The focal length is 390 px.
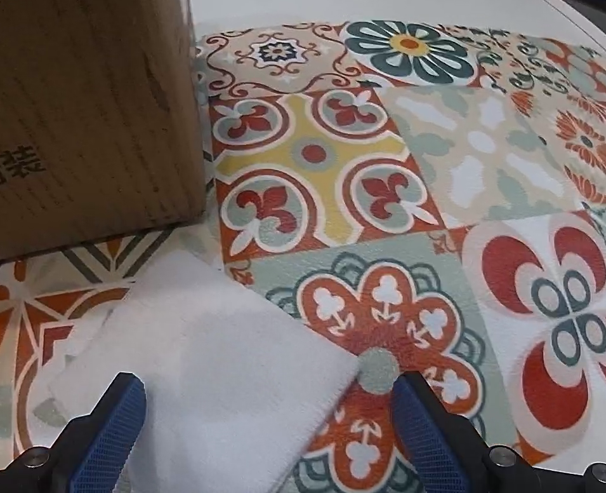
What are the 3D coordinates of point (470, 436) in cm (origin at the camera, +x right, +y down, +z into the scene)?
(4.1, 4.5, 8.0)

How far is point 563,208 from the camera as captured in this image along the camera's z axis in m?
0.169

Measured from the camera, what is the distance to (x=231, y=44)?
23.9cm

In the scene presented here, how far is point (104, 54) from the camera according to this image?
0.082 m

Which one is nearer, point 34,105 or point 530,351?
point 34,105

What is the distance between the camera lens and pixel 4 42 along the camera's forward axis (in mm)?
67

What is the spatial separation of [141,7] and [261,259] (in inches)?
3.87

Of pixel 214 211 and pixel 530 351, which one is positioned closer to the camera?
pixel 530 351

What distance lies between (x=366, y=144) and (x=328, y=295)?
0.082 m

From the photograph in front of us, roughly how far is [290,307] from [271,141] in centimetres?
8.5

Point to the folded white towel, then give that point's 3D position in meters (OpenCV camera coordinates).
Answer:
(224, 393), at (-0.025, 0.047, 0.117)

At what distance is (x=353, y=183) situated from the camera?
0.170 m

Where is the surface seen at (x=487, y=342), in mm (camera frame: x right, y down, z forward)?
(69, 34, 132)

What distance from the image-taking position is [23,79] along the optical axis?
7.8 cm

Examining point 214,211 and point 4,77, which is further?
point 214,211

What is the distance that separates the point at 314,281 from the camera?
0.471ft

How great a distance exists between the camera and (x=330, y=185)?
0.554 ft
